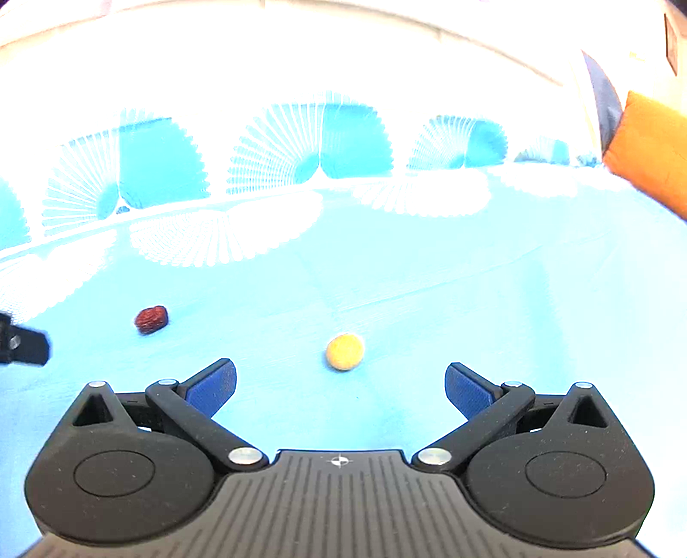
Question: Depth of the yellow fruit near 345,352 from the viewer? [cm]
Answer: About 21.8 centimeters

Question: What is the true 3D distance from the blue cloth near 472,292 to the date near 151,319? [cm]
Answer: About 29.0 centimeters

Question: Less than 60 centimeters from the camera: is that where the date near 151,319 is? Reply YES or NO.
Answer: YES

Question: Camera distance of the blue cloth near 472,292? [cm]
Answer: About 28.8 centimeters

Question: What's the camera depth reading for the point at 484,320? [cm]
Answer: About 25.7 centimeters

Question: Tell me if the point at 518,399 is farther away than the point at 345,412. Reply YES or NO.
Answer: NO

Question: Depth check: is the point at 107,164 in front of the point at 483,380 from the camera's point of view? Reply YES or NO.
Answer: NO

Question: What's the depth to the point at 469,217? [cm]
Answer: About 40.6 centimeters

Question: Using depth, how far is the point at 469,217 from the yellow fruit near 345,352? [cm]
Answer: About 29.0 centimeters

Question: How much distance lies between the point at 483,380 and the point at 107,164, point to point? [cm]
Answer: About 48.2 centimeters

